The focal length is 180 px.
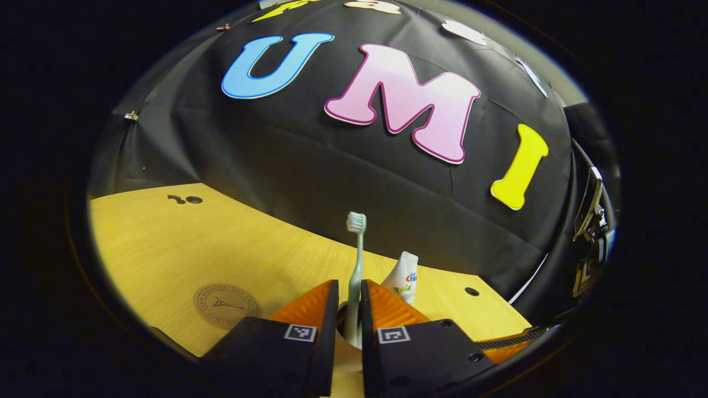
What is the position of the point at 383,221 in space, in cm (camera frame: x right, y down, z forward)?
(7.5, 5.6, 44.0)

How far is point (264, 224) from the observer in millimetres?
426

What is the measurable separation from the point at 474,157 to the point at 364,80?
34.1 centimetres

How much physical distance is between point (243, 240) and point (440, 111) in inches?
21.61

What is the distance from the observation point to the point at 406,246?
1.511 ft

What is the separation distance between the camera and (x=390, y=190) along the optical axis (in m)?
0.409

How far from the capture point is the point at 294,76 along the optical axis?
30.7 centimetres

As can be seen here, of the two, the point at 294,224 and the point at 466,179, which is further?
the point at 294,224

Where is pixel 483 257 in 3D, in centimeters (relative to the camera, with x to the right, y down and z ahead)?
(44.4, 21.3, 46.0)

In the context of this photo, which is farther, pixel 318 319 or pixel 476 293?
pixel 476 293

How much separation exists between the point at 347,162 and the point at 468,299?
0.516 m

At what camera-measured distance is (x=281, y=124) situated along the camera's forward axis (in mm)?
366

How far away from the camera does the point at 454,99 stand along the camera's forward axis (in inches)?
12.32

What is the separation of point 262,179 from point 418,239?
46.5 cm

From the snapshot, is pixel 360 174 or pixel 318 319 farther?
pixel 360 174

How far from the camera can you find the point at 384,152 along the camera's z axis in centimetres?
37.7

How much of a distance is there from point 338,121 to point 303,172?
16.1 centimetres

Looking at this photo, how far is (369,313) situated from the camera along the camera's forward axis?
8.6cm

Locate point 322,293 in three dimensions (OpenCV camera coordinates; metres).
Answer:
(-0.022, 0.076, 0.112)

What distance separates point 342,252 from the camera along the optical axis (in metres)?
0.434

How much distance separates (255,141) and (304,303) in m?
0.454
